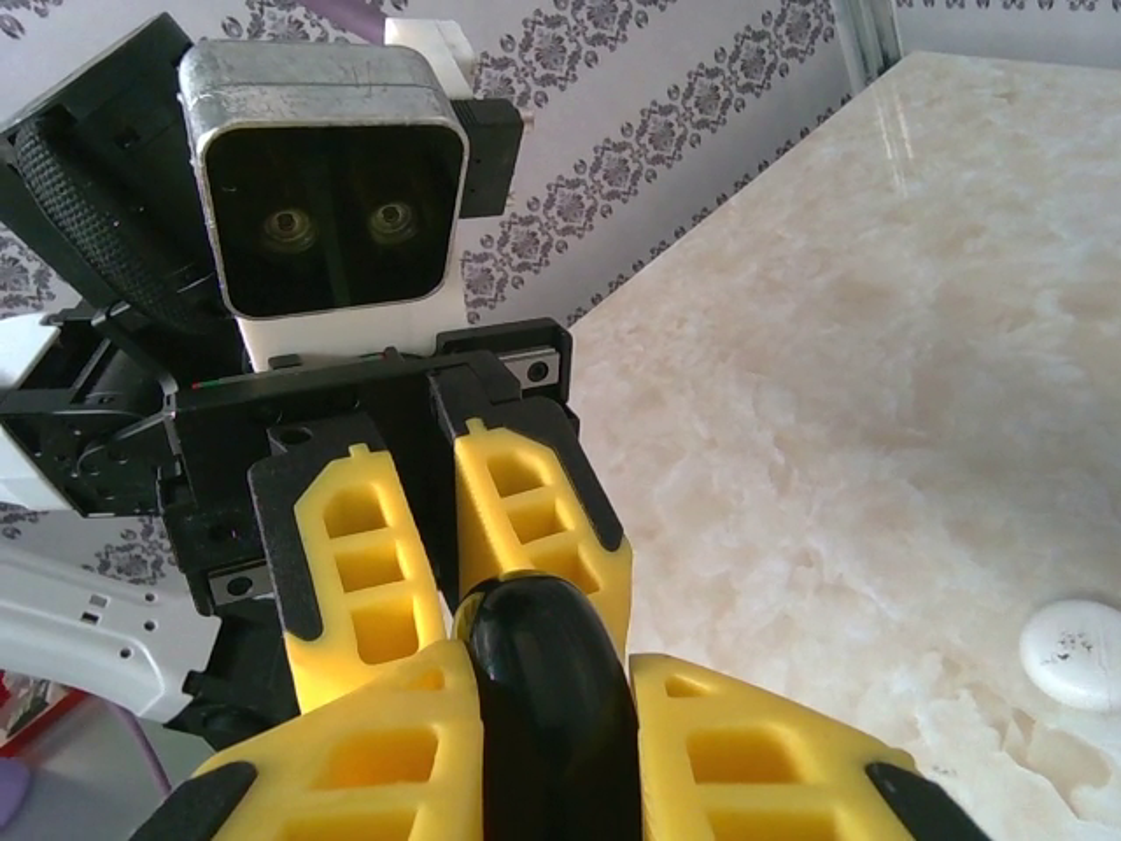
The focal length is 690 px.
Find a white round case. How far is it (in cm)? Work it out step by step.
Pixel: (1074, 652)
Edge pixels: (1070, 600), (1070, 705)
Apparent size = 705 - 600 = 105 px
Physical size: about 4.7 cm
Distance from the camera = focal length * physical size / apparent size = 690 * 4.7 / 105 = 30.9 cm
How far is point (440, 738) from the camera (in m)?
0.07
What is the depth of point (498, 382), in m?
0.15
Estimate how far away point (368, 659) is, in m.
0.11
